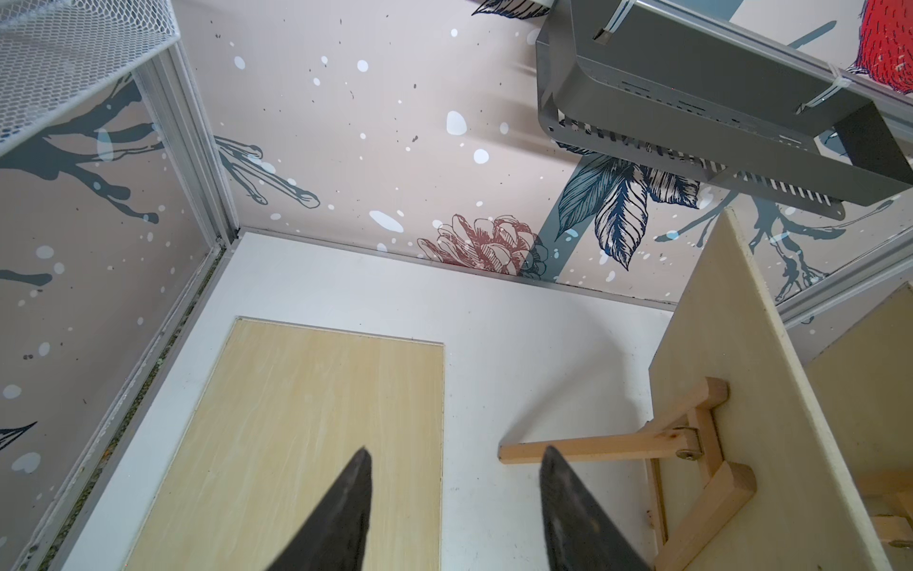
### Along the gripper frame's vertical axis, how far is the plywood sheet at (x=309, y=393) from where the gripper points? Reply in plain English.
Move 223 millimetres down.

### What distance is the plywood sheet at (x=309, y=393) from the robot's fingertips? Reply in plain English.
It's 381 millimetres.

